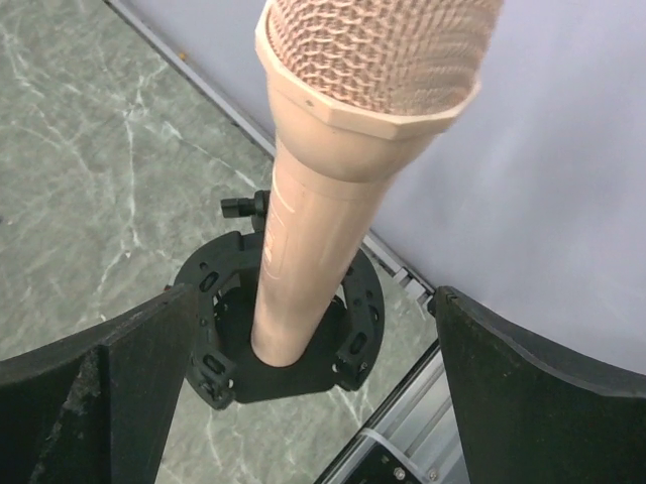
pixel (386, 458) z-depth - 456 millimetres
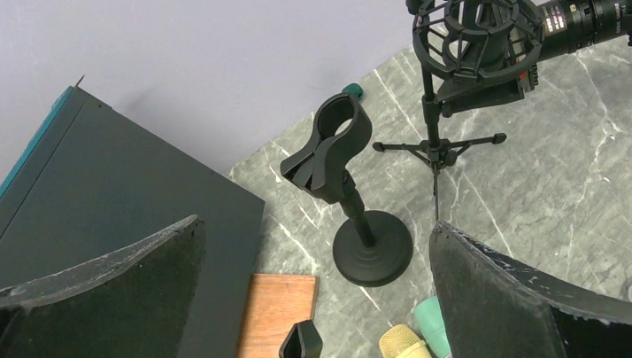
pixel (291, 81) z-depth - 663 millimetres
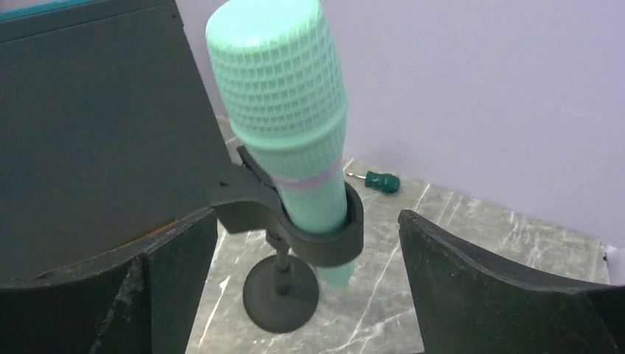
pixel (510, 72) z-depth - 383 millimetres
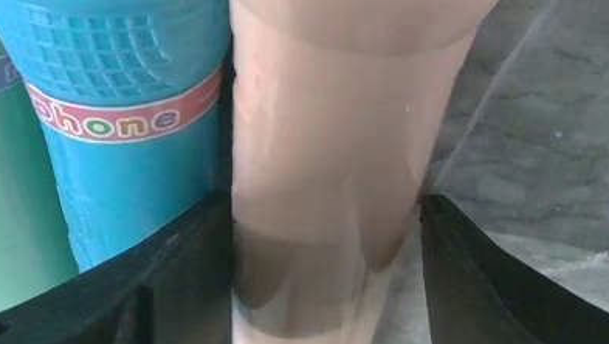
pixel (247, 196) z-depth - 126 millimetres
